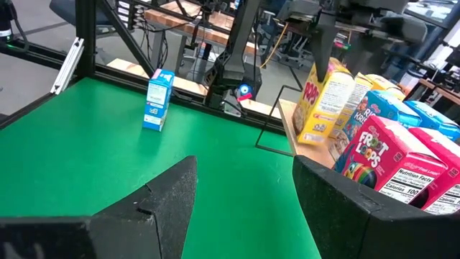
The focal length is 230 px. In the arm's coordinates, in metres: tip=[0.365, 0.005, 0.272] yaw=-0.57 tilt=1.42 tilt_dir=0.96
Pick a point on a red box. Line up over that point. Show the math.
Red box: pixel (441, 195)
Spot straight below the gripper: below the image
Gap right in the image ≈ 0.212 m
Gap up in the image ≈ 0.075 m
Image right, in the arm's axes = (cos(yaw), sin(yaw)) = (cos(-0.57), sin(-0.57)) = (0.842, -0.540)
Image up, in the arm's axes = (-sin(yaw), cos(yaw)) = (0.540, 0.842)
Move = gap right · image right + gap up · image up = 0.212 · (0.842, -0.540) + 0.075 · (0.540, 0.842) = (0.219, -0.051) m
New position = tip + move = (0.365, 0.005) + (0.219, -0.051) = (0.584, -0.046) m
Length of the move = √(0.219² + (-0.051)²) = 0.225 m
Lined up before the move (within 0.02 m)? 0.225 ≥ 0.02, so no
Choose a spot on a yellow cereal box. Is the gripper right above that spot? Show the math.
Yellow cereal box: pixel (363, 83)
Spot straight below the gripper: below the image
Gap right in the image ≈ 0.225 m
Gap up in the image ≈ 0.295 m
Image right, in the arm's axes = (cos(yaw), sin(yaw)) = (cos(-0.57), sin(-0.57)) = (0.842, -0.540)
Image up, in the arm's axes = (-sin(yaw), cos(yaw)) = (0.540, 0.842)
Move = gap right · image right + gap up · image up = 0.225 · (0.842, -0.540) + 0.295 · (0.540, 0.842) = (0.349, 0.127) m
New position = tip + move = (0.365, 0.005) + (0.349, 0.127) = (0.714, 0.132) m
Length of the move = √(0.349² + 0.127²) = 0.371 m
Lined up (within 0.02 m)? 0.371 ≥ 0.02, so no
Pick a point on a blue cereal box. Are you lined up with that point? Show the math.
Blue cereal box: pixel (160, 83)
Spot straight below the gripper: below the image
Gap right in the image ≈ -0.118 m
Gap up in the image ≈ 0.377 m
Image right, in the arm's axes = (cos(yaw), sin(yaw)) = (cos(-0.57), sin(-0.57)) = (0.842, -0.540)
Image up, in the arm's axes = (-sin(yaw), cos(yaw)) = (0.540, 0.842)
Move = gap right · image right + gap up · image up = -0.118 · (0.842, -0.540) + 0.377 · (0.540, 0.842) = (0.104, 0.381) m
New position = tip + move = (0.365, 0.005) + (0.104, 0.381) = (0.469, 0.386) m
Length of the move = √(0.104² + 0.381²) = 0.395 m
Lined up (within 0.02 m)? 0.395 ≥ 0.02, so no
